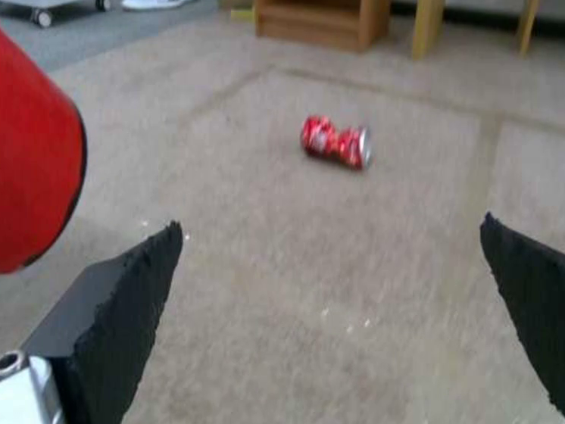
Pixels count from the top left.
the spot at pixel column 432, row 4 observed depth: 112.2 cm
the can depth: 66.5 cm
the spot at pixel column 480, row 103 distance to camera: 86.5 cm
